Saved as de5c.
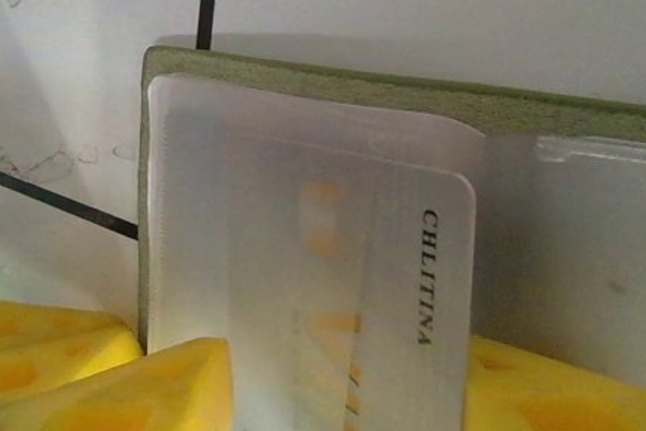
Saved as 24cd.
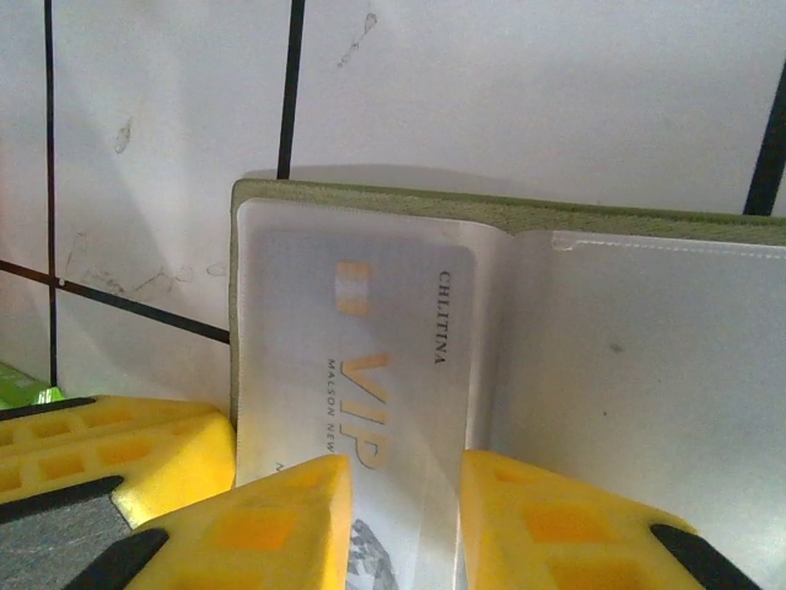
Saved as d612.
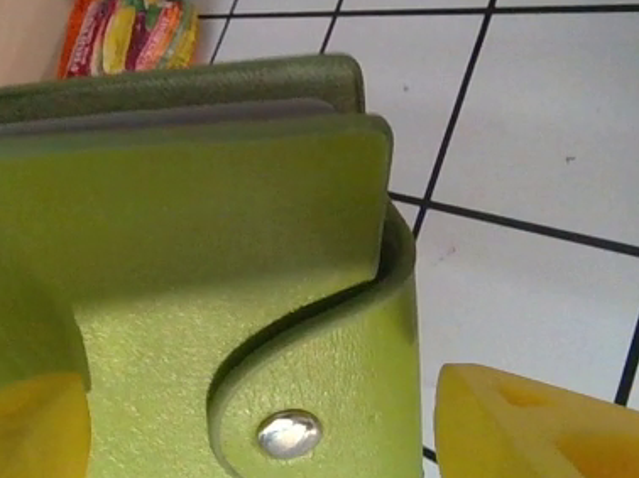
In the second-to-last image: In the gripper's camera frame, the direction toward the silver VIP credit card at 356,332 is up.
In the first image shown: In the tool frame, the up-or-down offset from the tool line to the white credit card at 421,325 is 11 millimetres up.
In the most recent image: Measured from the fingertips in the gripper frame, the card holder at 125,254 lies 18 millimetres to the left, 21 millimetres up and 6 millimetres forward.
